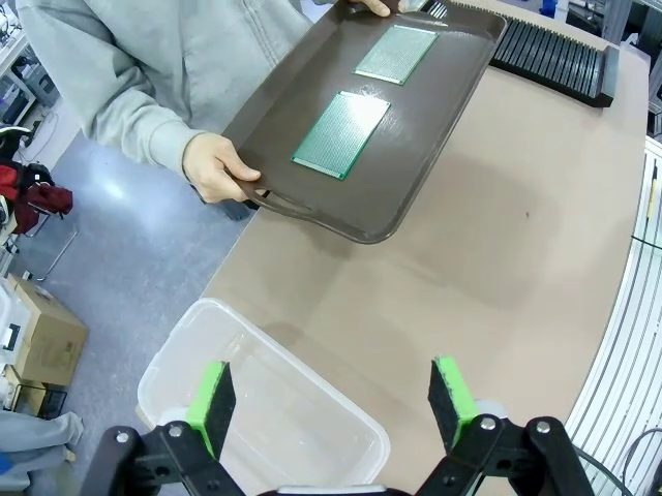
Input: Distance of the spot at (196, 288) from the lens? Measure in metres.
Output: 1.59 m
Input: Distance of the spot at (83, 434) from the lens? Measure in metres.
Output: 1.47 m
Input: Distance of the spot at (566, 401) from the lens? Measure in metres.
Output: 0.42 m
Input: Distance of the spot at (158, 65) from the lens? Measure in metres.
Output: 0.49 m
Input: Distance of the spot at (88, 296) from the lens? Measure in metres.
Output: 1.77 m
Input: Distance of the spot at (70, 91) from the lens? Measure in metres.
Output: 0.41 m
